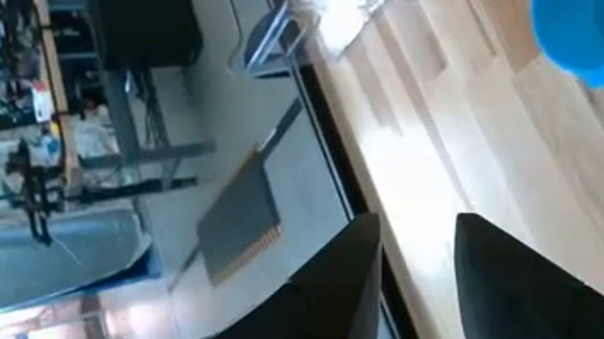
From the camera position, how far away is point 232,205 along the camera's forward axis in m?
3.620

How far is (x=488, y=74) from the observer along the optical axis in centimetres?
39.3

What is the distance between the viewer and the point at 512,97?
377 millimetres

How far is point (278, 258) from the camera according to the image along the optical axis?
3067mm

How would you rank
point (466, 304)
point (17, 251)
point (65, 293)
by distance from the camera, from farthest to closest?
1. point (65, 293)
2. point (17, 251)
3. point (466, 304)

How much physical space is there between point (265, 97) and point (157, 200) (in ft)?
8.830

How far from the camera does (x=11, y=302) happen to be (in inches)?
173.13

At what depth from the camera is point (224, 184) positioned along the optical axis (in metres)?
3.704

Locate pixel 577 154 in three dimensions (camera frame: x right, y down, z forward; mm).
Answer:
(177, -10, 336)

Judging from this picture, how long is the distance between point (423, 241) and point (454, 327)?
8.0 cm

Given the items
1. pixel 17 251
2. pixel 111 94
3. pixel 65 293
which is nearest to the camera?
pixel 111 94

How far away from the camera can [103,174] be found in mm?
3922

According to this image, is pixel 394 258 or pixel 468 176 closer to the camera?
pixel 468 176

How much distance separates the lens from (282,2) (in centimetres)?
65.0

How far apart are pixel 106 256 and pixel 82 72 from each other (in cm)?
157.5

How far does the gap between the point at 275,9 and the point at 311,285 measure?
0.610 meters

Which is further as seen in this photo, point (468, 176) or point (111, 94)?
point (111, 94)

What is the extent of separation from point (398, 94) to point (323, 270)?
0.431m

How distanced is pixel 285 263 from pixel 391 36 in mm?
2595

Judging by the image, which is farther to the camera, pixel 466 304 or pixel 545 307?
pixel 466 304

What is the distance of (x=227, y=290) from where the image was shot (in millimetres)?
3958

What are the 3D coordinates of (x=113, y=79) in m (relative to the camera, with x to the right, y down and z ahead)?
(-1.264, -0.621, 3.921)

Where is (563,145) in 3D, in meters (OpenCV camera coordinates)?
(0.172, -0.015, 0.344)
